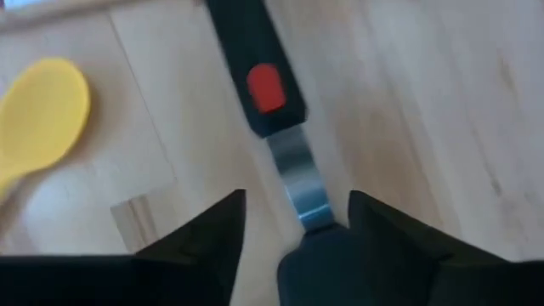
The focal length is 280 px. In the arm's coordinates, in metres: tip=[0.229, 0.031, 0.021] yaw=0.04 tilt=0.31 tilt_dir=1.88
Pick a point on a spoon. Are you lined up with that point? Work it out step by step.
Spoon: at (38, 107)
Going straight down, the gripper lands at: (298, 190)
Error right in the picture ~ -0.134 m
Error up in the picture ~ 0.041 m
Picture right, in the arm's axes = (cos(yaw), sin(yaw)) = (cos(0.04), sin(0.04)) = (0.999, 0.040)
Picture up, in the arm's axes = (-sin(yaw), cos(yaw)) = (-0.040, 0.999)
Move = error right * picture right + error up * picture up = -0.134 * (0.999, 0.040) + 0.041 * (-0.040, 0.999) = (-0.136, 0.036) m
New position = tip + move = (0.229, 0.031) + (-0.136, 0.036) = (0.093, 0.067) m
Length of the move = sqrt((-0.136)**2 + 0.036**2) = 0.141 m
Lined up (within 0.02 m)? 0.141 >= 0.02, so no
